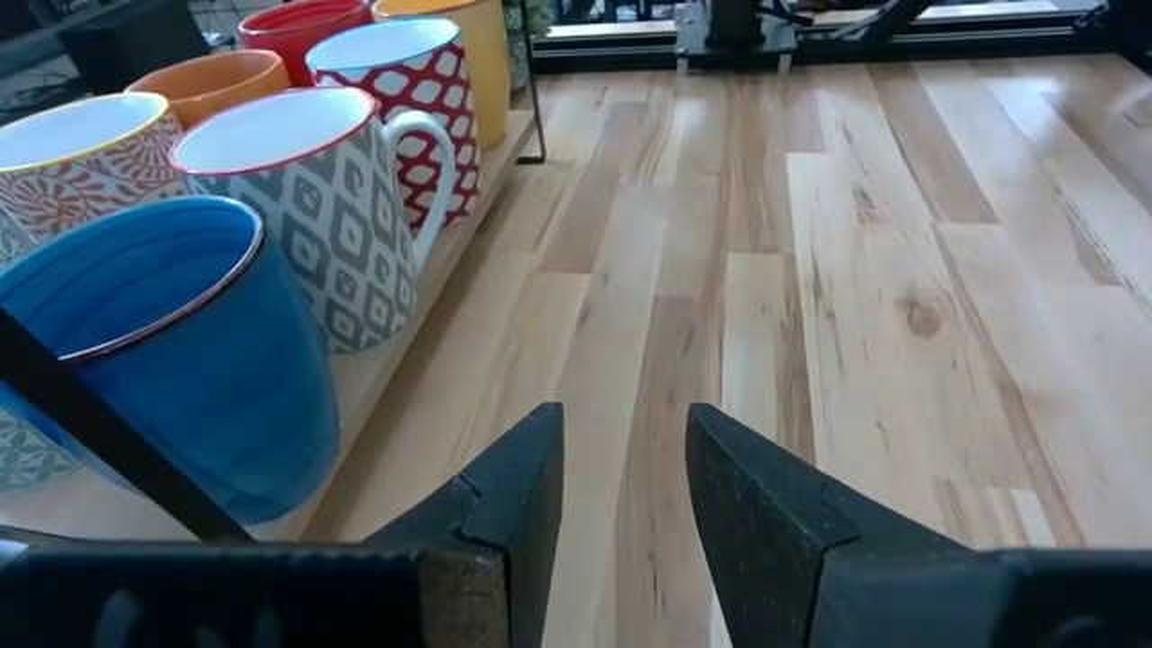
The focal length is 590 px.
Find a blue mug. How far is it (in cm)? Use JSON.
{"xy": [157, 296], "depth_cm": 22.2}
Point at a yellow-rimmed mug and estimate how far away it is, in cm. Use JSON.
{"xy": [85, 168], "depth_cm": 24.6}
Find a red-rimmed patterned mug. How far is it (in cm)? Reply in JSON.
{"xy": [398, 56], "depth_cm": 29.7}
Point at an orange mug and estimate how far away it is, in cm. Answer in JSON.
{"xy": [238, 87], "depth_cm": 31.5}
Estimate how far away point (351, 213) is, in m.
0.25
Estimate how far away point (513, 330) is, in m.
0.36
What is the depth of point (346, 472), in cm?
29.1
